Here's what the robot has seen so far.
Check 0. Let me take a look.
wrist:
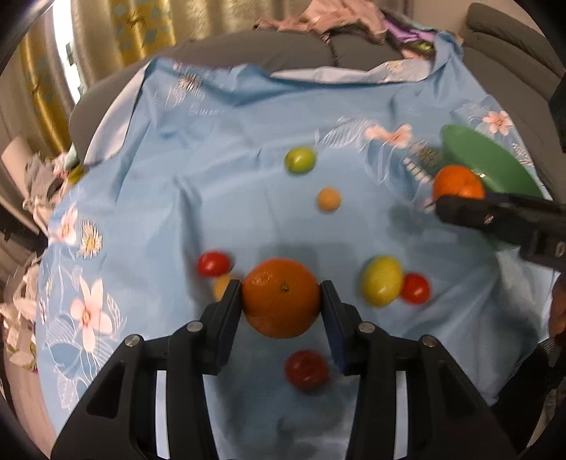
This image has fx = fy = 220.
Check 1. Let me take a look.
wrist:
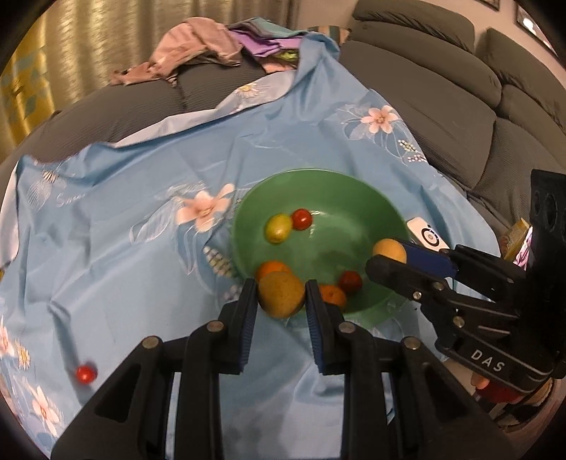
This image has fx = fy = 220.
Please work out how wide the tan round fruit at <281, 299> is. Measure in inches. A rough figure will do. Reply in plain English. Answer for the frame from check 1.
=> I'd say 1 inch.
